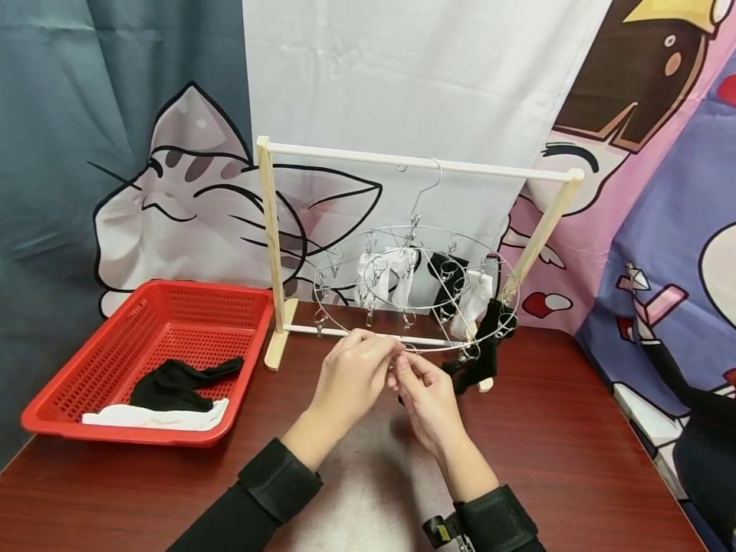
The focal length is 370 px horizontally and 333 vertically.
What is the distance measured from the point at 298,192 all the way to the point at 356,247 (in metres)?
0.185

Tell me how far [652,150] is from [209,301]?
33.86 inches

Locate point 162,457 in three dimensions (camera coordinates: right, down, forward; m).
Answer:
(-0.312, 0.305, 0.555)

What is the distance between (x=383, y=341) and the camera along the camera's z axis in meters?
0.418

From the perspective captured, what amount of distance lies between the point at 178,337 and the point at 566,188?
2.512 ft

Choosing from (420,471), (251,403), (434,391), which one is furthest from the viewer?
(251,403)

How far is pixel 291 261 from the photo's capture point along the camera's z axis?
0.820 m

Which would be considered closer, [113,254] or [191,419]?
[191,419]

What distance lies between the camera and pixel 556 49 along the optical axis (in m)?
0.533

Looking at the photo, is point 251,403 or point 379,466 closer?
point 379,466

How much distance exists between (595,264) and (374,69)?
55.4cm

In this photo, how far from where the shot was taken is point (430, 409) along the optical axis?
0.429 meters

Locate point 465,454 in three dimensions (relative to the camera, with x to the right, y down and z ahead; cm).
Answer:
(10.7, 21.9, 40.4)

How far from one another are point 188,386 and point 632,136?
83.9cm

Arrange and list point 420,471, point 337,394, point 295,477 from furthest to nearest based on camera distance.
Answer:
point 420,471 > point 337,394 > point 295,477

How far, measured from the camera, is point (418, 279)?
33.15 inches

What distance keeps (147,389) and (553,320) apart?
0.882 metres

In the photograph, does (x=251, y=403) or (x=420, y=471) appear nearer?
(x=420, y=471)

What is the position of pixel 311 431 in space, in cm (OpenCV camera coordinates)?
(-5.8, 17.8, 37.8)

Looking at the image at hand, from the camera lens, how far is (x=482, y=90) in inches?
22.53

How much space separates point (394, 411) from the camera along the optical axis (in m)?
0.661

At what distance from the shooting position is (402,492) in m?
0.548

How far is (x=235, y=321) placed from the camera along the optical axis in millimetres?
796
